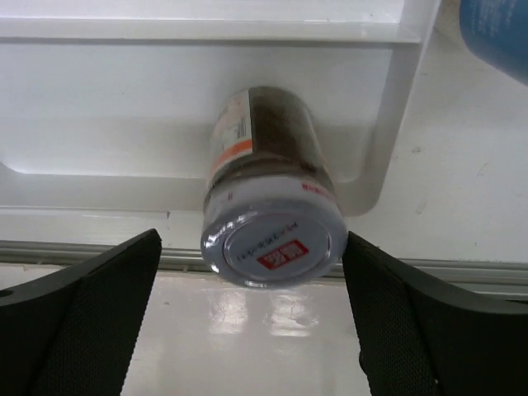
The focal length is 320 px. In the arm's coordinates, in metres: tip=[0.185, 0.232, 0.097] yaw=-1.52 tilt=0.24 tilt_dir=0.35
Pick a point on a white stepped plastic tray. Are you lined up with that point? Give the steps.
White stepped plastic tray: pixel (114, 88)
Going straight down, the gripper lands at: (250, 238)
Error right in the image ≈ -0.090 m
Error up in the image ≈ 0.042 m
Image right, in the arm's axes = (cos(yaw), sin(yaw)) = (cos(-1.52), sin(-1.52)) = (0.051, -0.999)
Image up, in the arm's axes = (-sin(yaw), cos(yaw)) = (0.999, 0.051)
Move = error right × image right + error up × image up = -0.090 × (0.051, -0.999) + 0.042 × (0.999, 0.051) = (0.037, 0.092) m
New position = tip + move = (0.185, 0.232) + (0.037, 0.092) = (0.222, 0.324) m
Length of the move = √(0.037² + 0.092²) = 0.099 m
Lined up (within 0.02 m)? 0.099 ≥ 0.02, so no
